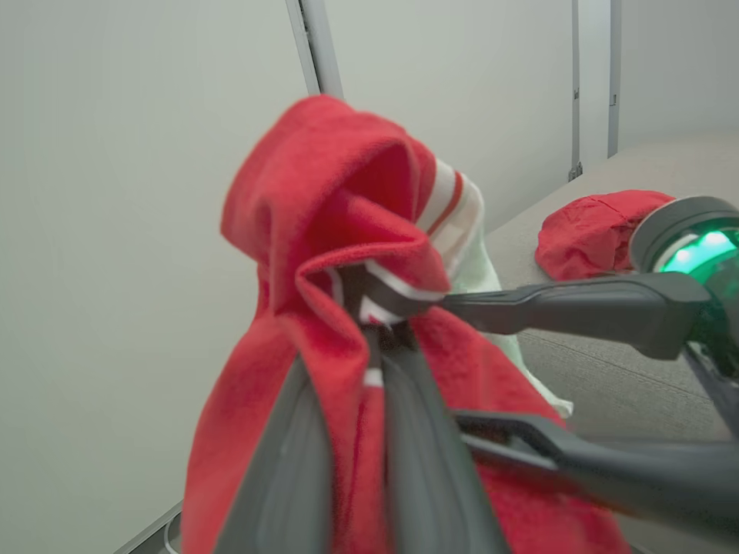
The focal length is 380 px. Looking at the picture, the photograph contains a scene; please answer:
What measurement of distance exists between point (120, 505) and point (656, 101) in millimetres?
1743

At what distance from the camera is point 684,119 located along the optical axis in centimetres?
114.3

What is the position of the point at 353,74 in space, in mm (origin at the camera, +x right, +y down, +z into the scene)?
(-30, -394, 715)

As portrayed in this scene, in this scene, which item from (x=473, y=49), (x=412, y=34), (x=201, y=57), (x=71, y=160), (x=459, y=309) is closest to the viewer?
(x=459, y=309)

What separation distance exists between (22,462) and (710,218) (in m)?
0.740

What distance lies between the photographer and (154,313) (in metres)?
0.567

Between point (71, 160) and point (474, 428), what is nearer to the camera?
point (474, 428)

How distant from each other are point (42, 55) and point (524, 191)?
1.242 meters

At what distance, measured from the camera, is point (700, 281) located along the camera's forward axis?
0.368 ft

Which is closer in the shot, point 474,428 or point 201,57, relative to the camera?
point 474,428

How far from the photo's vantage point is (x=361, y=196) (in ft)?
0.246

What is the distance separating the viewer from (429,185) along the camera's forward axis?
3.71 inches

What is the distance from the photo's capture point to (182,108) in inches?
20.97

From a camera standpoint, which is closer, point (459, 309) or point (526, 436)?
point (526, 436)

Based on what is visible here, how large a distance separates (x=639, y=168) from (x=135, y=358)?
103.8 centimetres

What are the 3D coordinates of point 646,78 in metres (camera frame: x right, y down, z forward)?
(0.909, -0.653, 1.181)

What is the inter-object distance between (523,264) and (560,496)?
19.97 inches

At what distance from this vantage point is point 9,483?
48.2cm

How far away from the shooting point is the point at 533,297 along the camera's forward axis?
11.6 centimetres

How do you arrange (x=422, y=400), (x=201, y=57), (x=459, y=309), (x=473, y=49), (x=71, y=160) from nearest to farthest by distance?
(x=422, y=400) → (x=459, y=309) → (x=71, y=160) → (x=201, y=57) → (x=473, y=49)

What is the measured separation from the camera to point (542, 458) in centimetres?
7.6

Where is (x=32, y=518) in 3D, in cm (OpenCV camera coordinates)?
(-47.3, 34.1, 50.8)

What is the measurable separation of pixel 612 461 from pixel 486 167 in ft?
3.637
